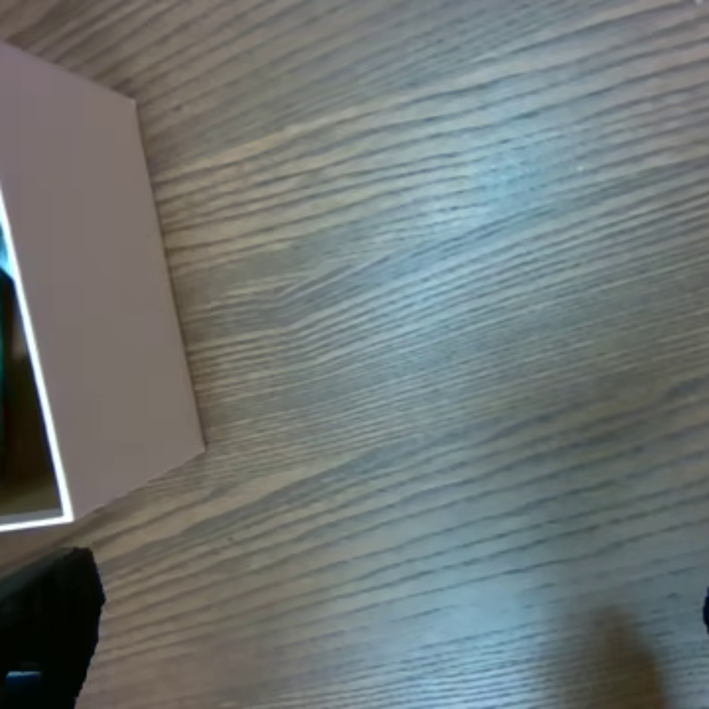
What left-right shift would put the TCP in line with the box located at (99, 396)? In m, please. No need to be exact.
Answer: left by 0.12
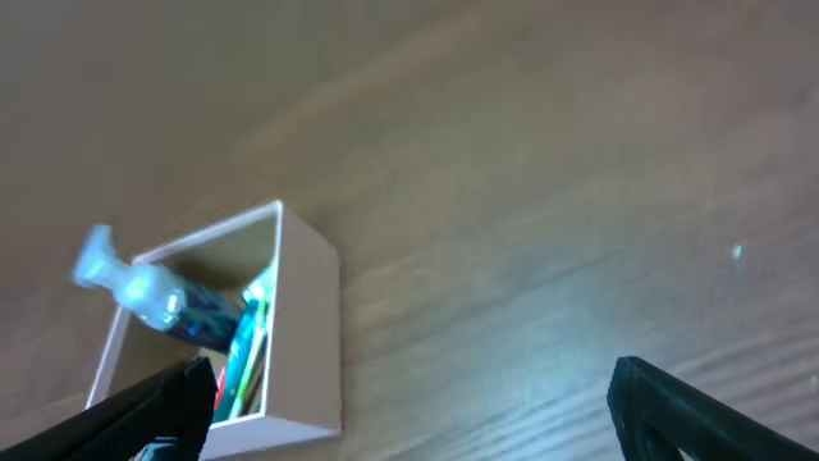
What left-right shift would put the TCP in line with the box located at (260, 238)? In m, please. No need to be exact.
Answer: left by 0.15
